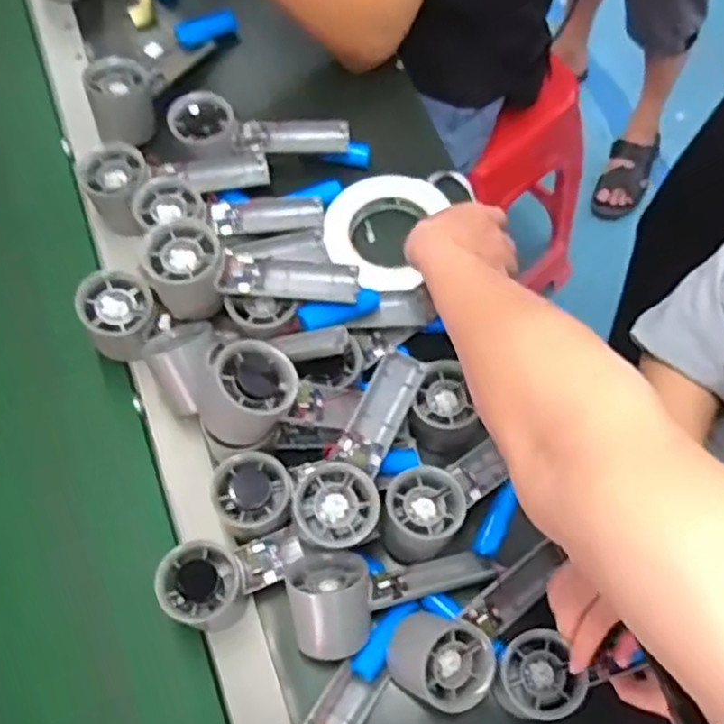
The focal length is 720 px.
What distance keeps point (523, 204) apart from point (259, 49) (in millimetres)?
833

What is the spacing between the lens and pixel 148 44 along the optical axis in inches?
31.11

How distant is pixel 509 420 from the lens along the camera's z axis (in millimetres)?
320

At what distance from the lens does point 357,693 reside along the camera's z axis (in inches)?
19.07

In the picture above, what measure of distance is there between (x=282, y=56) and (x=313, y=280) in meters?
0.356

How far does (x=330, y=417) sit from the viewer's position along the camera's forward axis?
21.79 inches

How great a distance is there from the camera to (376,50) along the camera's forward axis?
0.735 metres

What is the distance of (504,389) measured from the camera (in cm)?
33.1

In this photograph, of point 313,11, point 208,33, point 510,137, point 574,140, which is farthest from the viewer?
point 574,140

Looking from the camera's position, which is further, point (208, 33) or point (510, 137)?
point (510, 137)

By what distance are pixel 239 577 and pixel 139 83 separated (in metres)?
0.476

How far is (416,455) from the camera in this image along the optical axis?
0.551 meters

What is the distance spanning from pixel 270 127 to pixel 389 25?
0.475ft

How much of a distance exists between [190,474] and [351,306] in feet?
0.626

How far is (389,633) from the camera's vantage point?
1.608 feet

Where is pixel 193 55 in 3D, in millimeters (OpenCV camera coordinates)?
(-170, -308, 792)

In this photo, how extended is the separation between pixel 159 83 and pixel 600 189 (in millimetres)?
1153

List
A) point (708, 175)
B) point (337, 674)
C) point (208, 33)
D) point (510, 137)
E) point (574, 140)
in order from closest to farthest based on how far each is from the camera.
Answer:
point (337, 674)
point (208, 33)
point (708, 175)
point (510, 137)
point (574, 140)

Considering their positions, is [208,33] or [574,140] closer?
[208,33]

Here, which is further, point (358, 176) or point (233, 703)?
point (358, 176)

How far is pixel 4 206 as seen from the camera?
0.812 metres

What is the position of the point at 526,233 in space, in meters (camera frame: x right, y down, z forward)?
(0.346, -0.263, 1.536)

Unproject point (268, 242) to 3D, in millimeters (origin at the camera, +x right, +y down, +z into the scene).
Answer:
(-82, -103, 665)
